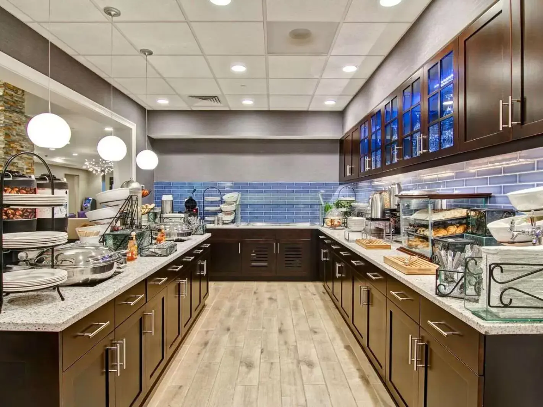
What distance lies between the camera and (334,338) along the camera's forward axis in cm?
315

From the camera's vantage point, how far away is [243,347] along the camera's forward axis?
9.70 feet

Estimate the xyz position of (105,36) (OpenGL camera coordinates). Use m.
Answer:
(-1.49, 1.50, -3.03)

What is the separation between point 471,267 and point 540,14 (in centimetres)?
110

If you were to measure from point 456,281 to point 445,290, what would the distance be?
2.4 inches

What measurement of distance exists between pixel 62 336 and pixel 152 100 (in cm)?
441

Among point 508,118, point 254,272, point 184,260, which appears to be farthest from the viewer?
point 254,272

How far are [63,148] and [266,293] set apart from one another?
346 inches

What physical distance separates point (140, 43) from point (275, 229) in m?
3.16

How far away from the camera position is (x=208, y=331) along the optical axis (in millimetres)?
3333

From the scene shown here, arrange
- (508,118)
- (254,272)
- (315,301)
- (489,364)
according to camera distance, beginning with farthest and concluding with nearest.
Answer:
(254,272)
(315,301)
(508,118)
(489,364)

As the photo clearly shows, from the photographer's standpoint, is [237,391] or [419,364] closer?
[419,364]

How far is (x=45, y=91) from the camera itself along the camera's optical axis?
10.2 feet

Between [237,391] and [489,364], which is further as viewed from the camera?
[237,391]

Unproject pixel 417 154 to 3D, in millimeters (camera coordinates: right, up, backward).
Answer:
(1152, 387, -2640)

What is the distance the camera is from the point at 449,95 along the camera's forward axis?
85.7 inches

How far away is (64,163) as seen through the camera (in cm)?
1404

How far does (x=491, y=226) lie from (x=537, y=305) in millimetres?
391

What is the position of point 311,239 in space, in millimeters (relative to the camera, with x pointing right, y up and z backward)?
(641, -582, -5353)

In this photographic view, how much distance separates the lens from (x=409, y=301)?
1805mm

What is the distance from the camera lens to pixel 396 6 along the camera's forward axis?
254cm

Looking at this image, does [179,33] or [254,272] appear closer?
[179,33]

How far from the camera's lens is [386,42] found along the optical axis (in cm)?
310
